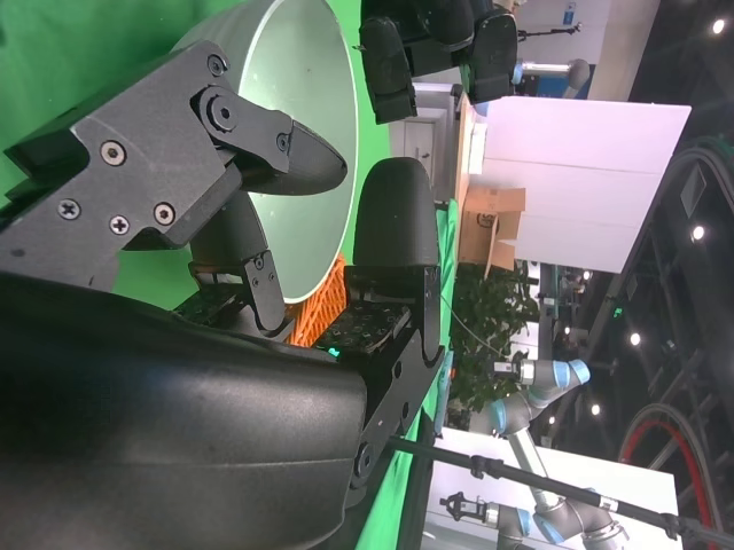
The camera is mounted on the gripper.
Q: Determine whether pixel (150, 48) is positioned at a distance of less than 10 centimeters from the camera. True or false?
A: False.
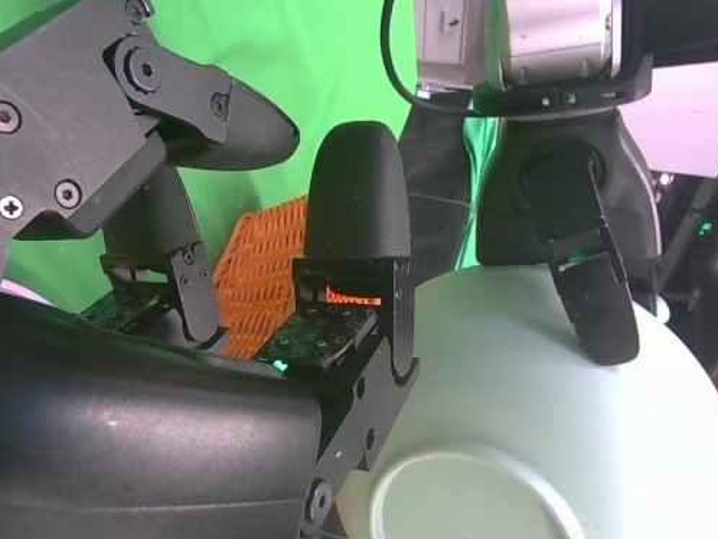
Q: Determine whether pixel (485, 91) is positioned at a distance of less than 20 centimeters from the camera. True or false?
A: False.
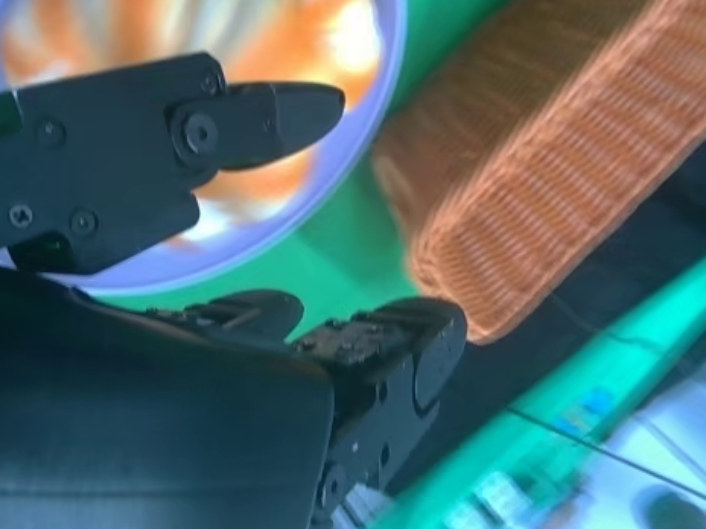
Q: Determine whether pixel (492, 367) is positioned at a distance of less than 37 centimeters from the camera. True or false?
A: False.
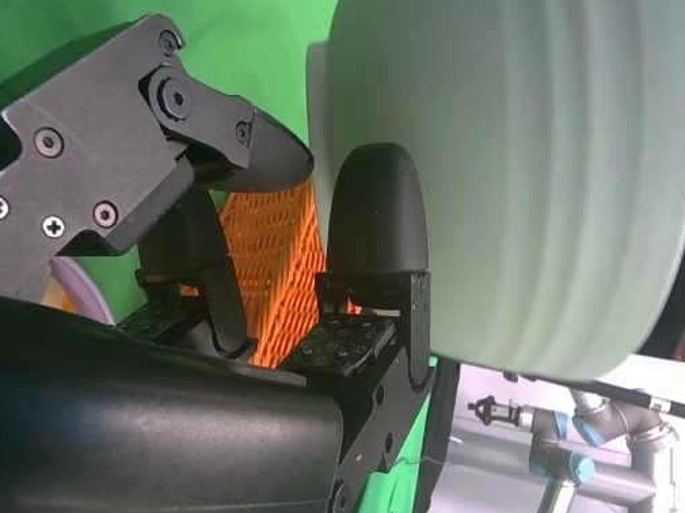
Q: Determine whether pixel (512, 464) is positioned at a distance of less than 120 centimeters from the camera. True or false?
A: False.
